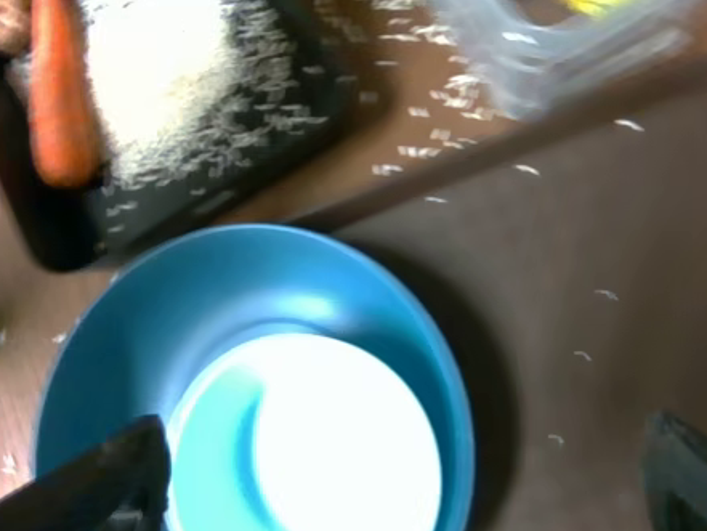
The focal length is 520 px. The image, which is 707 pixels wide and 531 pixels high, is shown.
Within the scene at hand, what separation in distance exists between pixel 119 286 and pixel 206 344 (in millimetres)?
53

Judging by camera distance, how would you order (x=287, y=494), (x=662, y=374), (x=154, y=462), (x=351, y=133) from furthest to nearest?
(x=351, y=133), (x=287, y=494), (x=662, y=374), (x=154, y=462)

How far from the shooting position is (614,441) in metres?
0.247

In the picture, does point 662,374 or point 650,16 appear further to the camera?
point 662,374

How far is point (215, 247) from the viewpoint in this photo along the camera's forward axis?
268 millimetres

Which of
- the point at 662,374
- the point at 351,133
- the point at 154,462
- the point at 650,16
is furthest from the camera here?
the point at 351,133

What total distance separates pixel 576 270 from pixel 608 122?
0.085m

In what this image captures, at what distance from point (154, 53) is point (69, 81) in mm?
52

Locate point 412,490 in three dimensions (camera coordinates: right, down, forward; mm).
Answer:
(30, 113, 260)

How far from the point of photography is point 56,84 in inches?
12.81

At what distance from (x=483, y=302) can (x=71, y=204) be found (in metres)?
0.247

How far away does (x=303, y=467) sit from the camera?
0.276m

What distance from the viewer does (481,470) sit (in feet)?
0.848

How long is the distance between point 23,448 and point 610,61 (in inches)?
15.01

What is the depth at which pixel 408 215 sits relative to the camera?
0.945ft

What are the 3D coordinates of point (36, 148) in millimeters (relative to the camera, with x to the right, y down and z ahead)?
(-185, -69, 326)

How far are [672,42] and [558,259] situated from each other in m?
0.137

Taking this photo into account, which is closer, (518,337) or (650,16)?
(650,16)

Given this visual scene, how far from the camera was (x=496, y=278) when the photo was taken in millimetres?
273

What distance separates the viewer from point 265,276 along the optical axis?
0.283 meters

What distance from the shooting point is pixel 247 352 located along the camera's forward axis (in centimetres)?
28.2

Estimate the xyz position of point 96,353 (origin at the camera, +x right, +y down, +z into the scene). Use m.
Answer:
(-0.129, 0.045, 0.278)

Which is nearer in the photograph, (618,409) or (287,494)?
(618,409)
